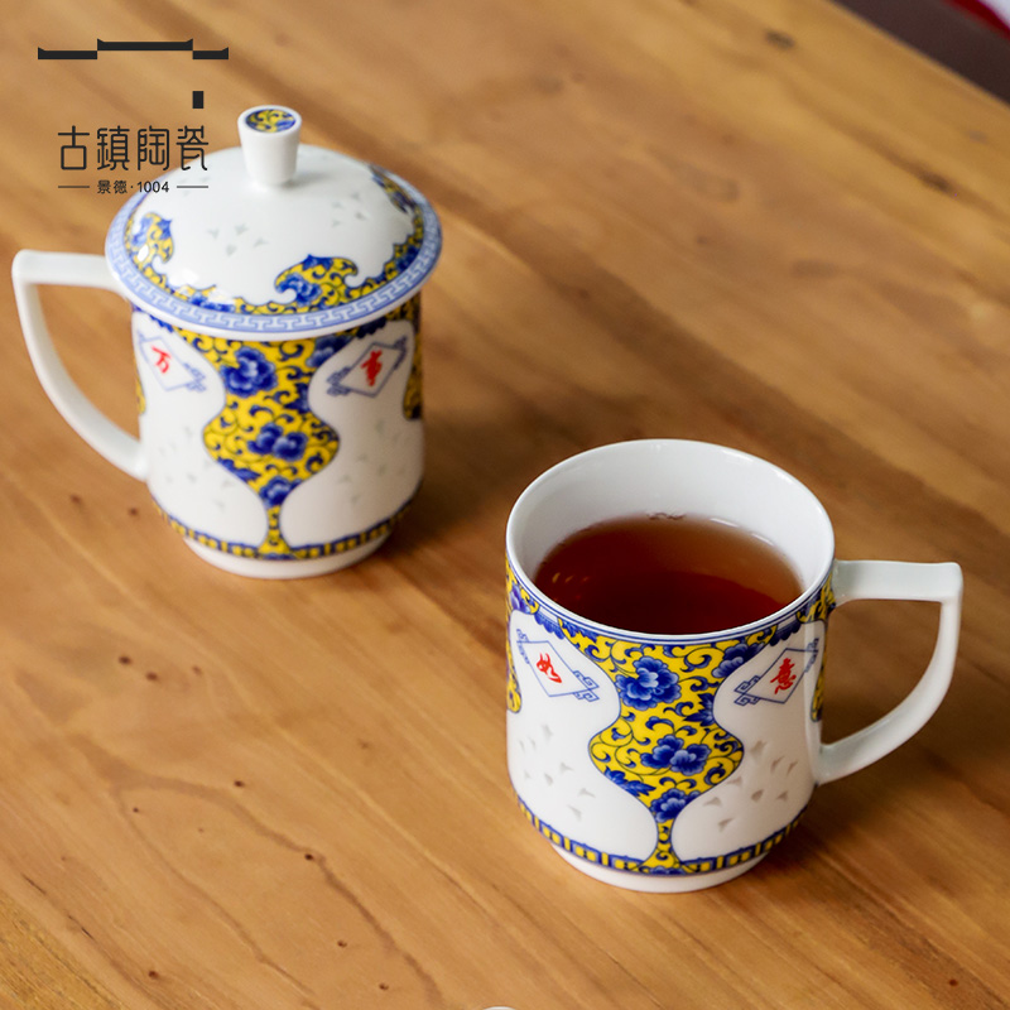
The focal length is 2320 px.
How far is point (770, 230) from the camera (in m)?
0.835
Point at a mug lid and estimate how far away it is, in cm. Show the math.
Position in the image: (274, 239)
Edge pixels: (105, 246), (438, 231)
Size in pixels = sqrt((438 - 105)**2 + (246 - 231)**2) = 333 px
Physical size ~ 9.2 cm
Depth = focal length * physical size / size in pixels = 2320 * 9.2 / 333 = 64.1 cm
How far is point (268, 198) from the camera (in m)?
0.646
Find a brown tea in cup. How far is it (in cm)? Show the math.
Position in the image: (668, 575)
Edge pixels: (537, 572), (799, 582)
Size in pixels = sqrt((799 - 537)**2 + (582 - 572)**2) = 262 px
Physical size ~ 6.8 cm
Depth = focal length * physical size / size in pixels = 2320 * 6.8 / 262 = 60.2 cm
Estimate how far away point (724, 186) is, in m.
0.857
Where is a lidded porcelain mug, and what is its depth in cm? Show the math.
Position in the image: (263, 349)
Edge pixels: (244, 114), (285, 576)
Size in pixels = sqrt((285 - 244)**2 + (576 - 114)**2) = 464 px
Physical size ~ 13.1 cm
Depth = focal length * physical size / size in pixels = 2320 * 13.1 / 464 = 65.5 cm
